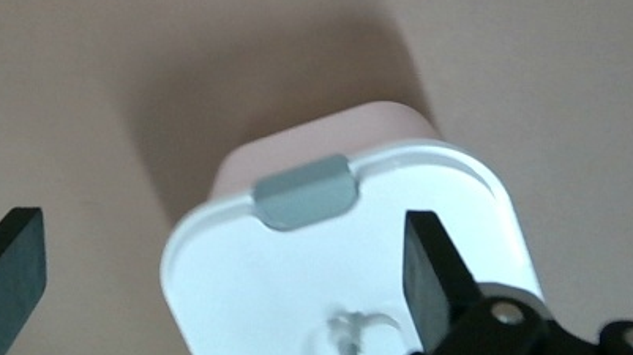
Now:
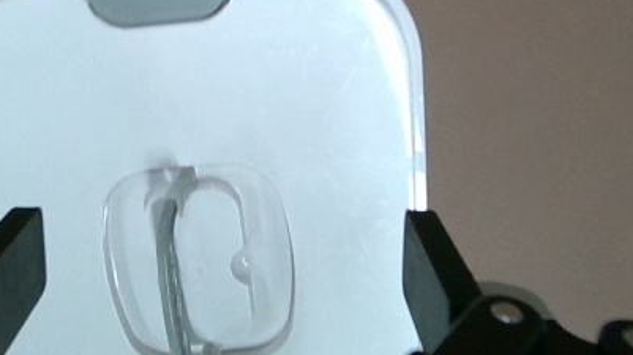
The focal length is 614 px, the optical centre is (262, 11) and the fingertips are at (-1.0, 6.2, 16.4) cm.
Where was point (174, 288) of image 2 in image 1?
out of view
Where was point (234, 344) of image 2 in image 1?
out of view
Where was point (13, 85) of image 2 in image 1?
[221, 286]
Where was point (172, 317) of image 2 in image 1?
out of view
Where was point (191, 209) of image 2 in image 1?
[365, 341]
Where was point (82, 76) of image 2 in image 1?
[268, 268]
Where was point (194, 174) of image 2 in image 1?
[362, 315]
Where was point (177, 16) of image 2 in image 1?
[325, 215]
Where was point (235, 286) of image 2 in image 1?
out of view
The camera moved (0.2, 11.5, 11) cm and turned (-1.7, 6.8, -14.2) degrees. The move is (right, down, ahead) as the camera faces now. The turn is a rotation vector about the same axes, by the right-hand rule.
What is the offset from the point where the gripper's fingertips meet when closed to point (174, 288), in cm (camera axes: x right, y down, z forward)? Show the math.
In image 1: out of view, so can't triangulate
Depth by eye ≈ 31.4 cm
Right of the camera ≈ -4.6 cm
Down from the camera ≈ 14.3 cm
From the fingertips = (right, down, depth) - fingertips = (-4.6, 14.3, 31.4) - (-1.0, 6.2, 16.4) = (-3.6, 8.1, 15.0) cm
Between the fingers? no
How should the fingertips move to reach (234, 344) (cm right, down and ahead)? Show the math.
In image 1: out of view, so can't triangulate
Depth by eye ≈ 33.6 cm
Right of the camera ≈ -1.5 cm
Down from the camera ≈ 18.4 cm
From the fingertips = (right, down, depth) - fingertips = (-1.5, 18.4, 33.6) - (-1.0, 6.2, 16.4) = (-0.5, 12.2, 17.2) cm
Between the fingers? no
